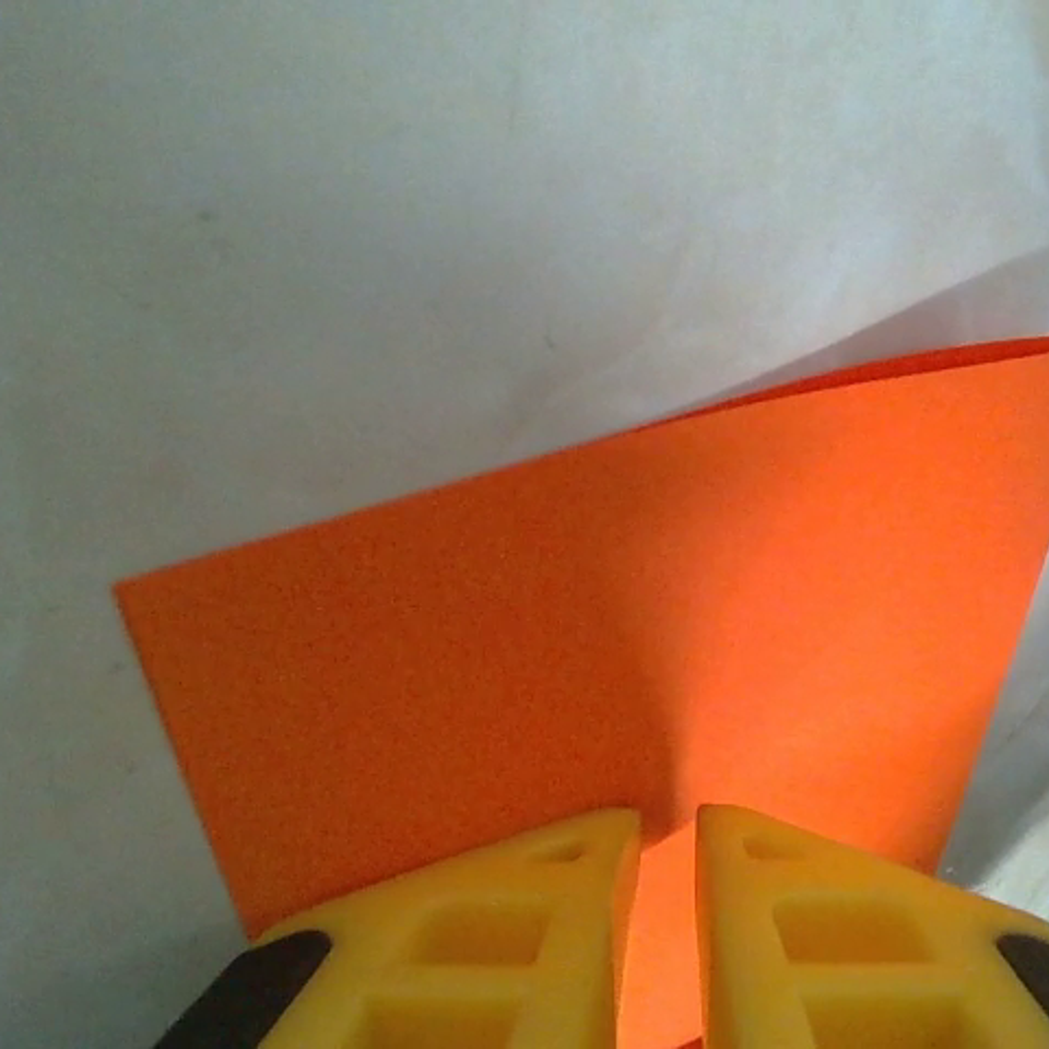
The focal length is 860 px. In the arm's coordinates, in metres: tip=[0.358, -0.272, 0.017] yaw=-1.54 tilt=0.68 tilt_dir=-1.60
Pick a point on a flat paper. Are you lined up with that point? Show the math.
Flat paper: at (626, 634)
Where the gripper would land, going straight down: (655, 841)
Error right in the image: about -0.004 m
Error up in the image: about 0.029 m
Image right, in the arm's axes = (cos(yaw), sin(yaw)) = (cos(-1.54), sin(-1.54)) = (0.031, -1.000)
Image up, in the arm's axes = (-sin(yaw), cos(yaw)) = (1.000, 0.031)
Move = error right * image right + error up * image up = -0.004 * (0.031, -1.000) + 0.029 * (1.000, 0.031) = (0.029, 0.005) m
Goal = tip + move = (0.358, -0.272) + (0.029, 0.005) = (0.387, -0.267) m
Length of the move = sqrt(0.029^2 + 0.005^2) = 0.029 m
Lined up (within 0.02 m)? 0.029 >= 0.02, so no
